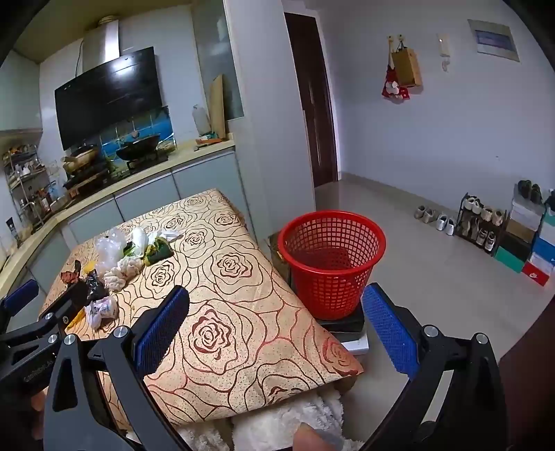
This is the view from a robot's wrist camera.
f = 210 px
Pixel (258, 335) is at a depth of 9.3 inches.
Between pixel (383, 240) and pixel (148, 240), the nearer to the camera turns out to be pixel (383, 240).
In this image, the depth of pixel (136, 76) is roughly 38.0 inches.
Behind pixel (382, 326), at a greater camera distance, sits pixel (244, 272), by 10.0 inches.
Between pixel (244, 272) and pixel (180, 65), the distance is 66.8 inches.
In this image, the depth of pixel (180, 65) is roughly 45.8 inches.
